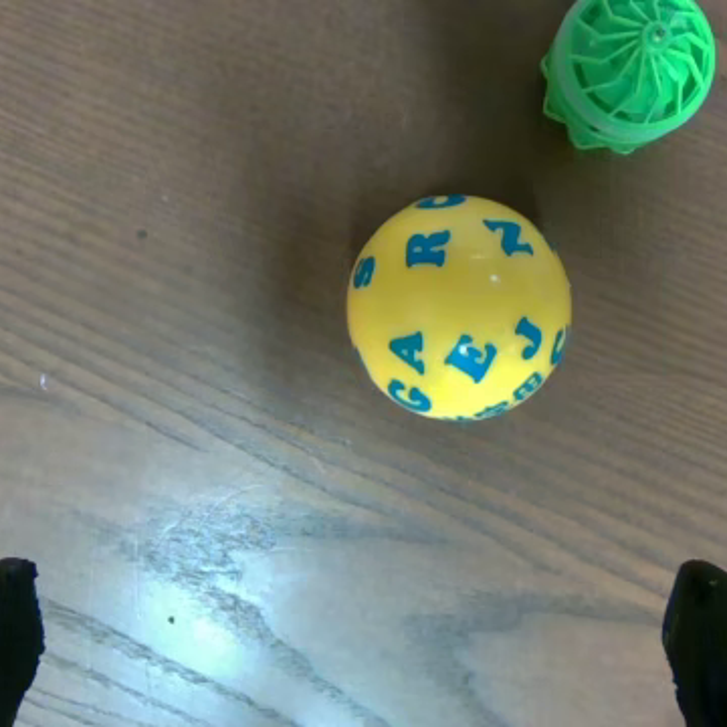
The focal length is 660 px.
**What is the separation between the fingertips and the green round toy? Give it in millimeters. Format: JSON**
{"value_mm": 189}

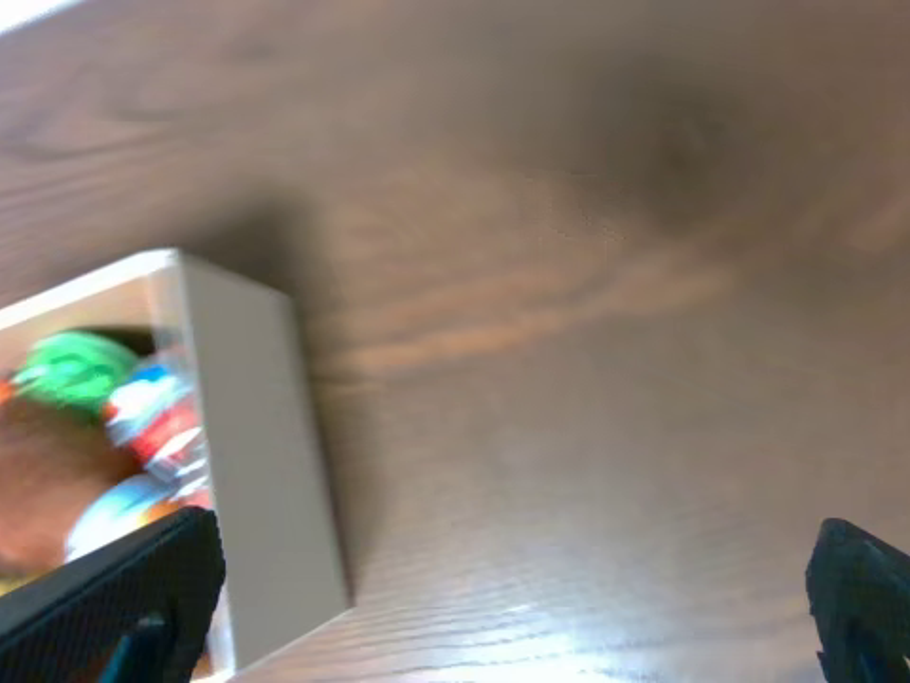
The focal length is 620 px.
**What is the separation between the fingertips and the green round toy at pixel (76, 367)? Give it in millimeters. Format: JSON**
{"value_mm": 319}

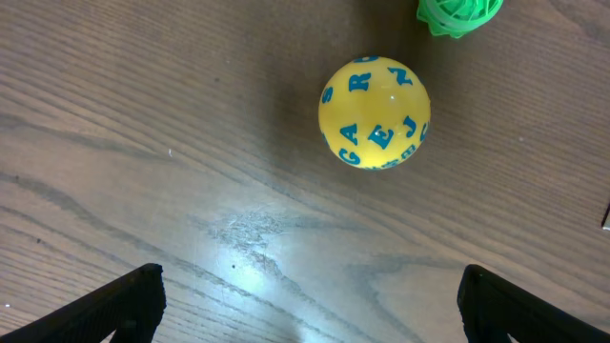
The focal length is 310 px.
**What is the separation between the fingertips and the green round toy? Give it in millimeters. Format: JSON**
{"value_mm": 188}

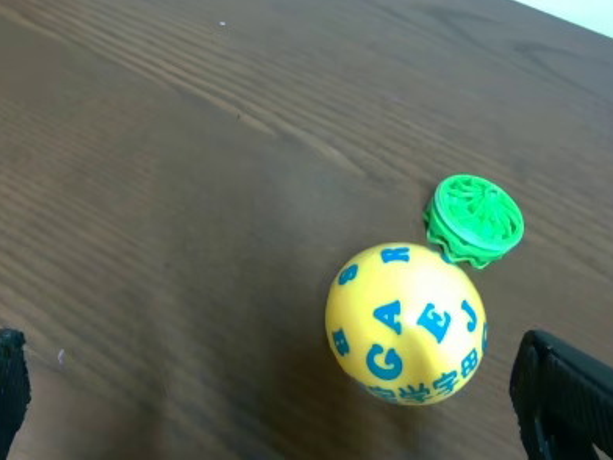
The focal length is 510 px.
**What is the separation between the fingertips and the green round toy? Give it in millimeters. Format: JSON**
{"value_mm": 218}

